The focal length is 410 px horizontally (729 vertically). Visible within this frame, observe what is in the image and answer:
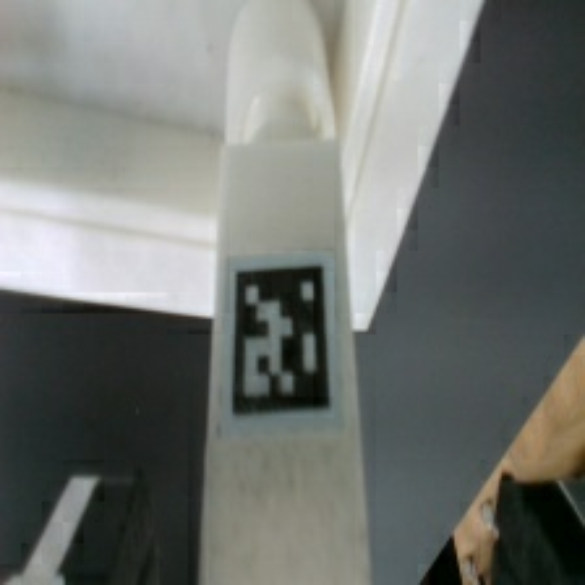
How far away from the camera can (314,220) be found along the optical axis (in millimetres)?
97

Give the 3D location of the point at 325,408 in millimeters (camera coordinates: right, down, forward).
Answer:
(6, 14, 84)

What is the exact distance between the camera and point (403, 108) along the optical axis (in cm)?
12.2

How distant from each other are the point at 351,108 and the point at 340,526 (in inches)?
2.83

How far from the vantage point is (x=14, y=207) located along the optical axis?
0.409 ft

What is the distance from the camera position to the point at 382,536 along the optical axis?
317 millimetres

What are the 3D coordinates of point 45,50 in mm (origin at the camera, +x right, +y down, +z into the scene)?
(-80, -42, 132)

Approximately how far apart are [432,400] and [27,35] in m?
0.22

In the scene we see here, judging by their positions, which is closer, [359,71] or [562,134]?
[359,71]

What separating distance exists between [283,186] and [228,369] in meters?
0.03

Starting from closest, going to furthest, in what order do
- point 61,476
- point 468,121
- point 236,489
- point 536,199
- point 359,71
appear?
point 236,489 → point 359,71 → point 468,121 → point 536,199 → point 61,476

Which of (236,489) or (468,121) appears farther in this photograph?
(468,121)

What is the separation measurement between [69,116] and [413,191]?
0.11m

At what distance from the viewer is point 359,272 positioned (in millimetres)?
151

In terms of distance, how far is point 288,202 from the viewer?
0.324 ft

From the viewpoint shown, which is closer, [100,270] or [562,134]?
[100,270]

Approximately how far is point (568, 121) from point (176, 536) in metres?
0.25

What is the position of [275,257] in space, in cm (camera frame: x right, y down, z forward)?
(-0.5, -0.4, 9.5)

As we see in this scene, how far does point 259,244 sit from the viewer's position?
9.6 cm

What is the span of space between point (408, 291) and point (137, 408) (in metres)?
0.14

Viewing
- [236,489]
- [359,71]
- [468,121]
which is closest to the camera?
[236,489]

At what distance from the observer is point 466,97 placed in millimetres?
157

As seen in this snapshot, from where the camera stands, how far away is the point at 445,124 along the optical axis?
0.16m
